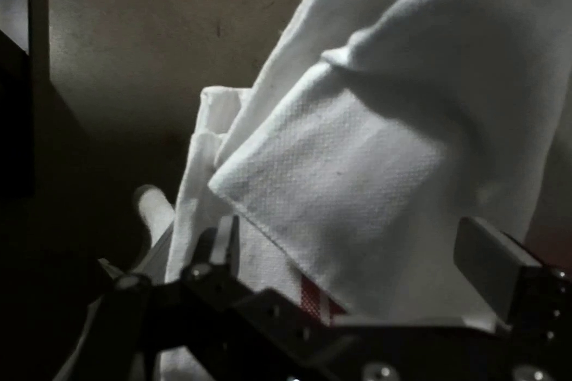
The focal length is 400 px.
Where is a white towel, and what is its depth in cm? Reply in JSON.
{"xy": [382, 138], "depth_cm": 14.9}
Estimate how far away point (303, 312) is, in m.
0.091
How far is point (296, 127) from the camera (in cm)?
15.1
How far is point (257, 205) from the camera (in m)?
0.157
